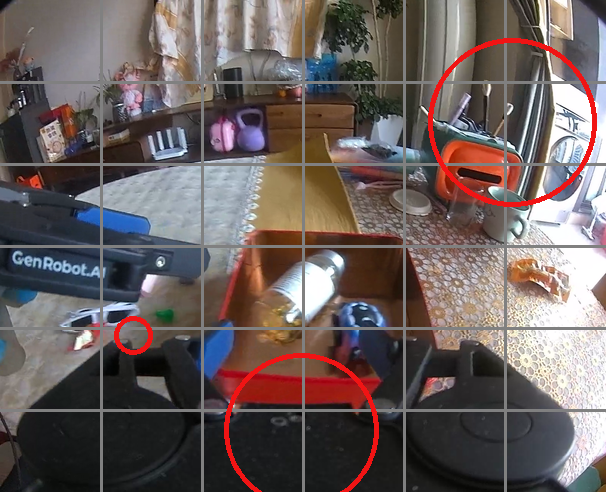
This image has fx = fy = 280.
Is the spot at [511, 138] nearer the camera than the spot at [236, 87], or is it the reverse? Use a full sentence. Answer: The nearer to the camera, of the spot at [511, 138] and the spot at [236, 87], is the spot at [511, 138].
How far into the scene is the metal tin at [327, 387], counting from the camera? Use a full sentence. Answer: Looking through the camera, the metal tin at [327, 387] is about 0.186 m away.
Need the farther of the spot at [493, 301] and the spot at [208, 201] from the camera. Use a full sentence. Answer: In this photo, of the spot at [493, 301] and the spot at [208, 201], the more distant one is the spot at [208, 201].
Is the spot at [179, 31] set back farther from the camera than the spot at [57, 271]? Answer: yes
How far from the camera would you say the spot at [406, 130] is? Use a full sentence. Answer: The depth of the spot at [406, 130] is 1.657 m.
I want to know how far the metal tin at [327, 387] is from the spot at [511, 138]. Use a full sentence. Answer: Between the metal tin at [327, 387] and the spot at [511, 138], the distance is 1.569 m.
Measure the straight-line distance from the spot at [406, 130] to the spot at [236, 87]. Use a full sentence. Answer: The segment joining the spot at [406, 130] and the spot at [236, 87] has a length of 1.143 m.
